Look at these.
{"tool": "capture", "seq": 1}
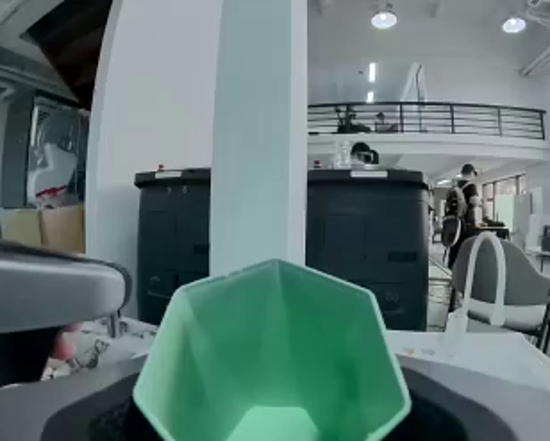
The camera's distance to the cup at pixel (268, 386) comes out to 120 millimeters.
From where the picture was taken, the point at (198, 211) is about 1074 millimeters away.
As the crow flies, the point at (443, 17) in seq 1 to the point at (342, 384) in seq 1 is 6935 millimeters.
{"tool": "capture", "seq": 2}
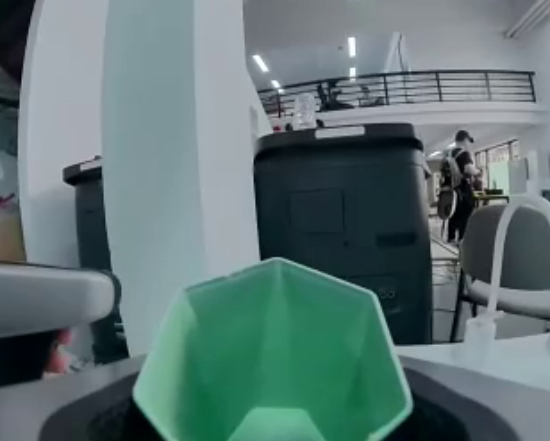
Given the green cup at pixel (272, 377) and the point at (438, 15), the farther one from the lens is the point at (438, 15).
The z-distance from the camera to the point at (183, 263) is 406 millimeters.
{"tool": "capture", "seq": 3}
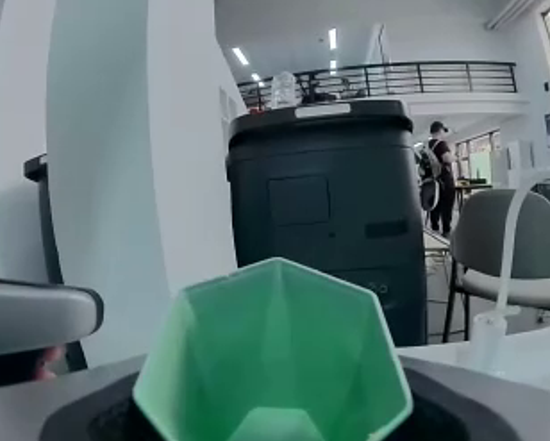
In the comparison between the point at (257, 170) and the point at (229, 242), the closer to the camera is the point at (229, 242).
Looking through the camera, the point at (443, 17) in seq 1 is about 4260 millimeters away.
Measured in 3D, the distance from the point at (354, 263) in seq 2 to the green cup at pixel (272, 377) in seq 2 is 665 millimeters.
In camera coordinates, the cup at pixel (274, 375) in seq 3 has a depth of 114 millimeters.
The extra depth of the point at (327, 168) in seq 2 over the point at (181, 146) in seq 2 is 347 millimeters.
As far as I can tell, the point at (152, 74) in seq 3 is 296 millimeters from the camera.
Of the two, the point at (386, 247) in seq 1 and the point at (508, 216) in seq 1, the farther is the point at (508, 216) in seq 1.
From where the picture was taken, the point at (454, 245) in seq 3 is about 879 millimeters away.
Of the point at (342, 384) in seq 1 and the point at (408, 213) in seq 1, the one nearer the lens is the point at (342, 384) in seq 1.
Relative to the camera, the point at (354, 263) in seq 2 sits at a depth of 741 millimeters.
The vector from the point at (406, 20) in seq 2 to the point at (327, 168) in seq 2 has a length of 6249 millimeters.
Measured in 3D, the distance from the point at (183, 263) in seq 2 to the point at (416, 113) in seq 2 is 6057 millimeters.
